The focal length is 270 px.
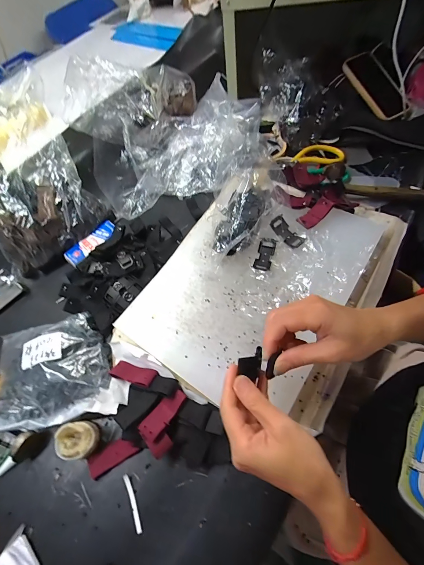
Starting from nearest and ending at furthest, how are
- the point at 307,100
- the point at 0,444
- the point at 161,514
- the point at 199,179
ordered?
the point at 161,514 < the point at 0,444 < the point at 199,179 < the point at 307,100

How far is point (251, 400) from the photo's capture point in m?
0.25

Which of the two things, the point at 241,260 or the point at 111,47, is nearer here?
the point at 241,260

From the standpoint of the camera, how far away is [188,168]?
55.4 centimetres

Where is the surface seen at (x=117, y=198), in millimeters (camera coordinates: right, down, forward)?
(-200, -177, 571)

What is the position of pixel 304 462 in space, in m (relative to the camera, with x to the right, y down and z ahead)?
(0.074, 0.144, 0.215)

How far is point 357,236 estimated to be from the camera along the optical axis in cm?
41.3

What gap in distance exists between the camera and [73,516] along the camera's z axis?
0.33 meters

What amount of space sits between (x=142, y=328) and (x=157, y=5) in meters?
1.14

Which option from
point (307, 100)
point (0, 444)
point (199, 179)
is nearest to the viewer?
point (0, 444)

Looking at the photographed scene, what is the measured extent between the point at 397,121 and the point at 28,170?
76.0 cm

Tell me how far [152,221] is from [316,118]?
40.7cm

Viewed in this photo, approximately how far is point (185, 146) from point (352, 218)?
355mm

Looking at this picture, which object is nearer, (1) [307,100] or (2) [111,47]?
(1) [307,100]

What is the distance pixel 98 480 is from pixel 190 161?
1.792 feet

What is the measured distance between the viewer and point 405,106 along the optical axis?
0.58 metres

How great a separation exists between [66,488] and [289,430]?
305mm

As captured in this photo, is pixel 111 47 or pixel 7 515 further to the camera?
pixel 111 47

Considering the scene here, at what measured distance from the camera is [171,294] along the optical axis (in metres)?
0.41

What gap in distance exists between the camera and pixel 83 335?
41.9 cm

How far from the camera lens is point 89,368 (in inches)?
15.23

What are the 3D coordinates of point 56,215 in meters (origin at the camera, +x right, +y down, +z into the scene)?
(-0.276, -0.118, 0.481)

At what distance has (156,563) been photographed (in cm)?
29.4
